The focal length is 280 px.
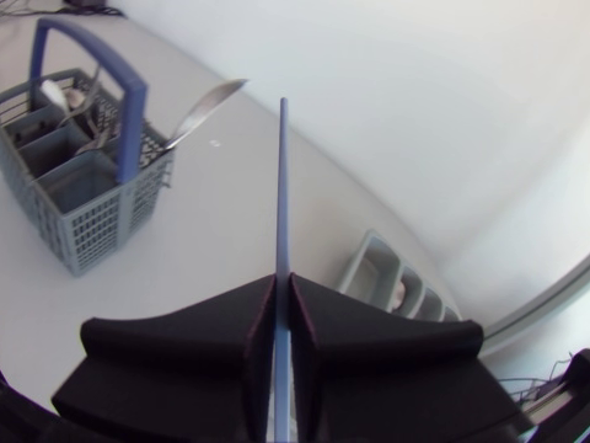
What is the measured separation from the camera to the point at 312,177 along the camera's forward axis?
0.612 metres

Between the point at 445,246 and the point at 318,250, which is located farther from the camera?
the point at 445,246

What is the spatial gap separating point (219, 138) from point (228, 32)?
0.383 meters

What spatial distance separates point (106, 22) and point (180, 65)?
41.1 centimetres

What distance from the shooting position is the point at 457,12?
41.4cm

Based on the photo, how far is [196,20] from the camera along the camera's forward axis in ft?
2.105

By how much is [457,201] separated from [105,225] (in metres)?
0.743

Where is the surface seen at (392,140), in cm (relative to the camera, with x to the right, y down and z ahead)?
(24.3, -19.7, 64.2)

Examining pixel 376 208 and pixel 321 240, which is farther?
pixel 376 208

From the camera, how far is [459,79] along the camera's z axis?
50.0 centimetres

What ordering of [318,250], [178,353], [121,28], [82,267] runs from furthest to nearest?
[121,28], [318,250], [82,267], [178,353]

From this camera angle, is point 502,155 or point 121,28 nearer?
point 502,155

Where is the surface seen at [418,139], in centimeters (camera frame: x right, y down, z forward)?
(30.3, -19.6, 61.4)

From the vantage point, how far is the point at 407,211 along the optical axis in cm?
71.9

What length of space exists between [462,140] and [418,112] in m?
0.131

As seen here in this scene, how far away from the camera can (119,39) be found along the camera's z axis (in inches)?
22.61

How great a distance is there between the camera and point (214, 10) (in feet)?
1.996

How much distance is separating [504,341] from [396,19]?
0.797 metres

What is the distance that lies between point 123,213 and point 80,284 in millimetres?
99

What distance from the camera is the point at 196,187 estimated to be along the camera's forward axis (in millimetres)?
412

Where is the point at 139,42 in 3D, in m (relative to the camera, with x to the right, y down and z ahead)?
(-0.465, -0.533, 0.615)

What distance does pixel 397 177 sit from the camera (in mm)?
684

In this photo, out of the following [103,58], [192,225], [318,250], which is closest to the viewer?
[103,58]
